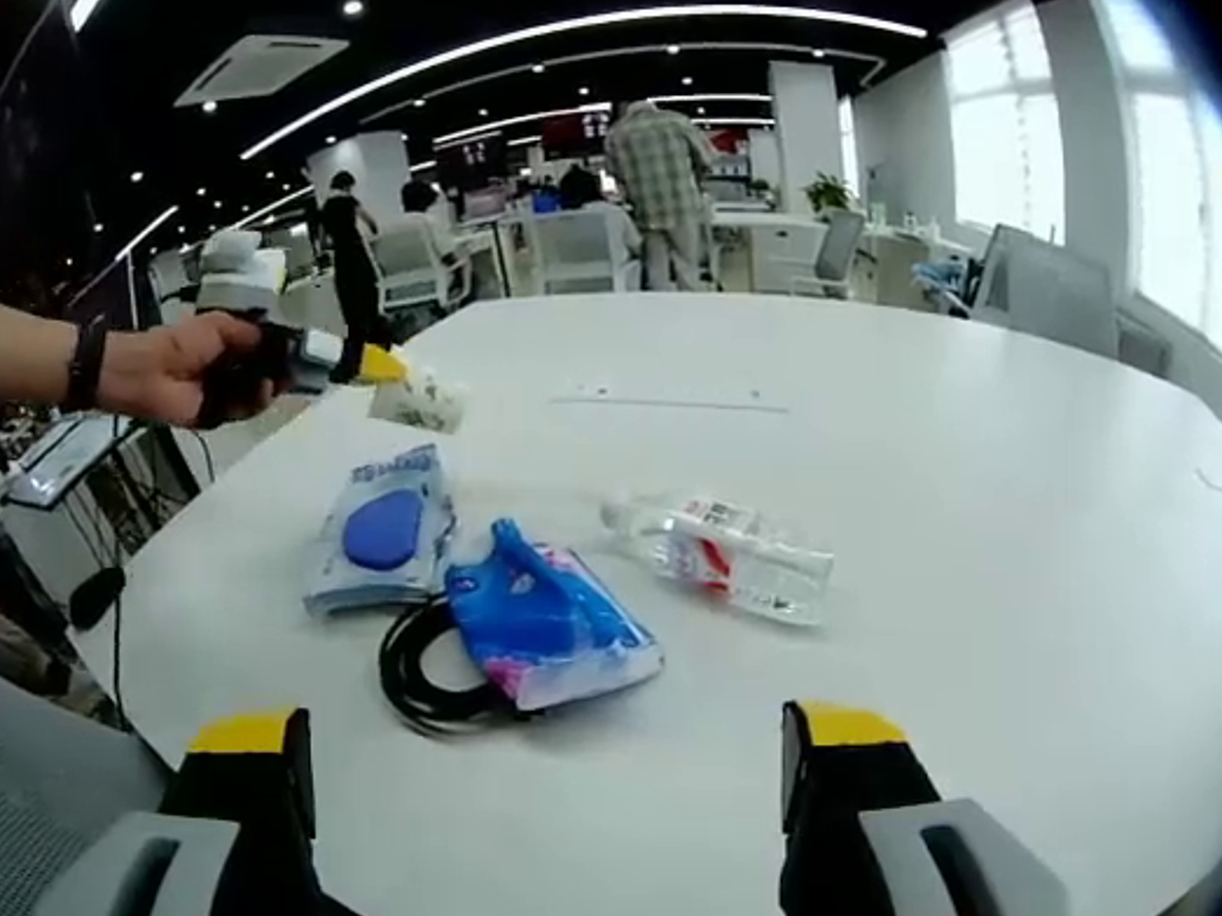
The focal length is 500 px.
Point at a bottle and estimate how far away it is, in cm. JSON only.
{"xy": [699, 540], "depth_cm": 30.2}
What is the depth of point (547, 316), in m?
0.968
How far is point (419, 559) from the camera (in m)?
0.384
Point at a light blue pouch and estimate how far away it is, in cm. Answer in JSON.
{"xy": [386, 529], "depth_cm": 41.8}
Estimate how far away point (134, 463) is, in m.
1.351
